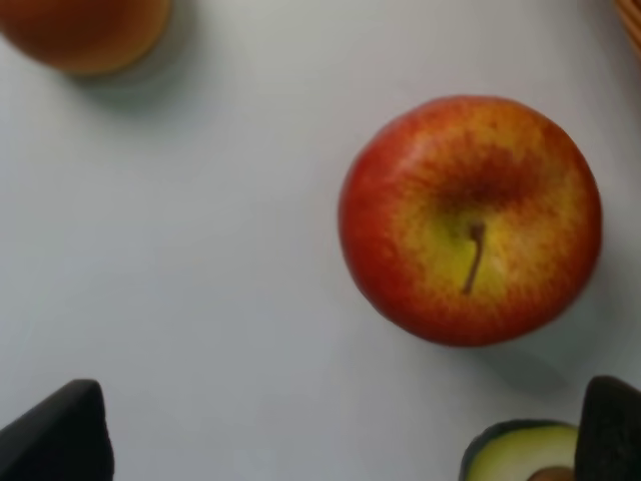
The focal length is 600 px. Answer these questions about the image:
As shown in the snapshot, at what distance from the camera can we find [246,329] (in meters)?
0.25

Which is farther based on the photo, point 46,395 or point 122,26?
point 46,395

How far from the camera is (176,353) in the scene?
0.833 feet

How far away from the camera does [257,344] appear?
24.9cm

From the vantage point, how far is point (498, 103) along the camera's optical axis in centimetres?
16.9

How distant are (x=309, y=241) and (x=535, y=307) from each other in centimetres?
9.7

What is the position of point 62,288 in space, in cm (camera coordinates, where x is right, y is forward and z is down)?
(-10.8, 25.7, 1.8)

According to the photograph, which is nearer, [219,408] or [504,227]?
[504,227]

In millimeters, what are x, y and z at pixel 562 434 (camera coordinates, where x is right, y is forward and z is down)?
(85, 214, 66)

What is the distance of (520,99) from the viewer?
0.742 ft

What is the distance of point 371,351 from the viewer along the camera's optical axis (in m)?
0.24

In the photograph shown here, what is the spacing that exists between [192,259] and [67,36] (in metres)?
0.09

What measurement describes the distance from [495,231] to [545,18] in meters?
0.10

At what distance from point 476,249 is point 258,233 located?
3.96 inches

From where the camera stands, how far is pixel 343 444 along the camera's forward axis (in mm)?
252

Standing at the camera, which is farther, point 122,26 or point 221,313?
point 221,313

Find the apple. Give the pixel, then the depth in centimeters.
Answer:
(471, 221), 16.8 centimeters

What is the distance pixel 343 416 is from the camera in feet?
0.82
